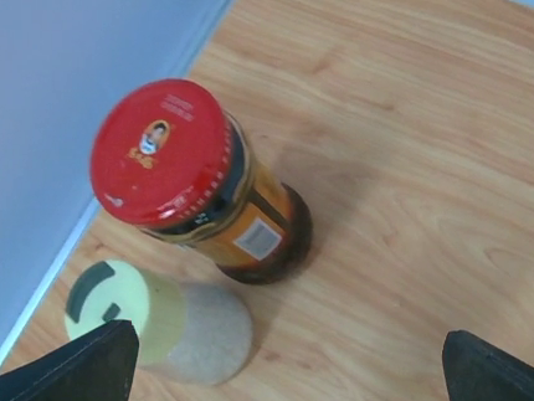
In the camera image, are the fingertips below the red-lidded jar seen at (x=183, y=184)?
yes
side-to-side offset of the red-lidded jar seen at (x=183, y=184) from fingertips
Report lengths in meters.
left 0.044 m
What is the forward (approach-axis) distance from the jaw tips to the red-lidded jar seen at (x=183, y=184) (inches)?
about 3.3 in
